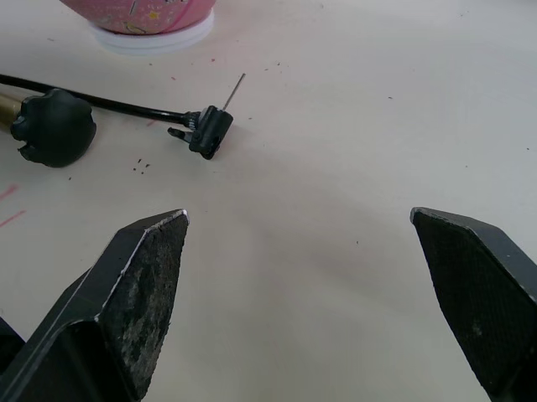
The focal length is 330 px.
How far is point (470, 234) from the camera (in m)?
0.074
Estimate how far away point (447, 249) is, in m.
0.082
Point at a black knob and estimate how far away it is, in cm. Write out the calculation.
Position in the image: (54, 123)
Endpoints: (37, 161), (71, 94)
Apparent size = √((71 - 37)² + (161 - 94)²) = 75 px
Physical size ≈ 4.6 cm
Depth = focal length · physical size / apparent size = 330 · 4.6 / 75 = 20.2 cm
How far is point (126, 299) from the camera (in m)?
0.062
